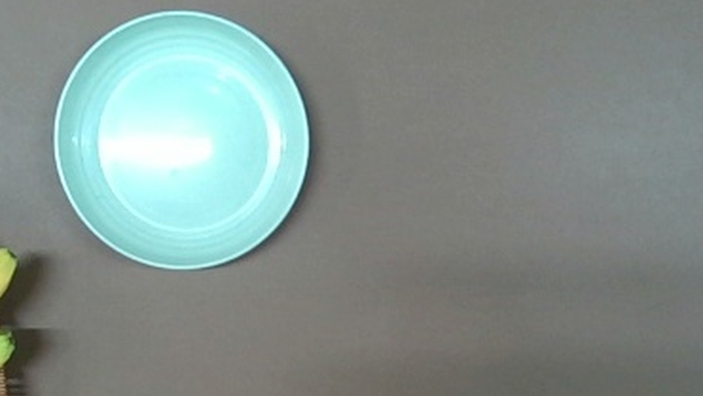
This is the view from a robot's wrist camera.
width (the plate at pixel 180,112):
198 millimetres
